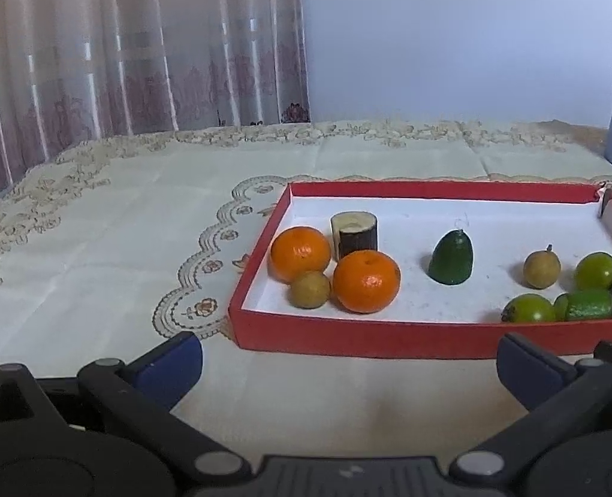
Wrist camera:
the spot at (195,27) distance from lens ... 39.5 inches
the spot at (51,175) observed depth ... 24.3 inches
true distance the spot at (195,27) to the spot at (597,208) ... 39.3 inches
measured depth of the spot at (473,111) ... 45.8 inches
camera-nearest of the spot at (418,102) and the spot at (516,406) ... the spot at (516,406)
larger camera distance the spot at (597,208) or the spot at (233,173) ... the spot at (233,173)
